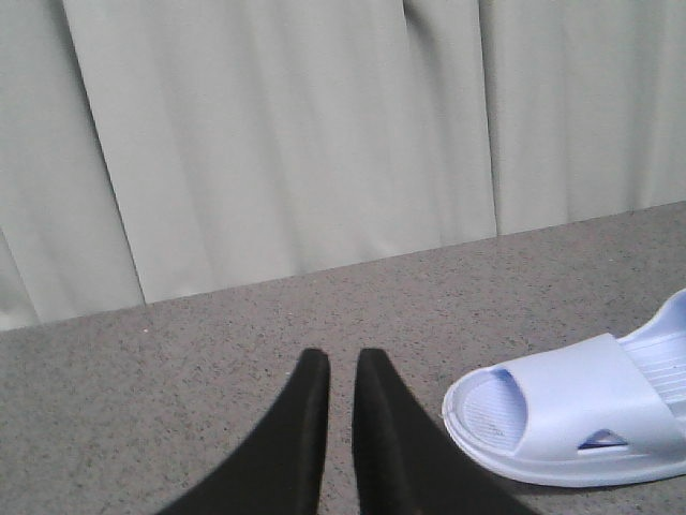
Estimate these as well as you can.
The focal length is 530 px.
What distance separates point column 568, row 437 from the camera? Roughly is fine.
31 centimetres
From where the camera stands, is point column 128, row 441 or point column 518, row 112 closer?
point column 128, row 441
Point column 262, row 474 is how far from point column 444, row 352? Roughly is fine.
42 centimetres
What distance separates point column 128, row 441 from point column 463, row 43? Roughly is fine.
49 centimetres
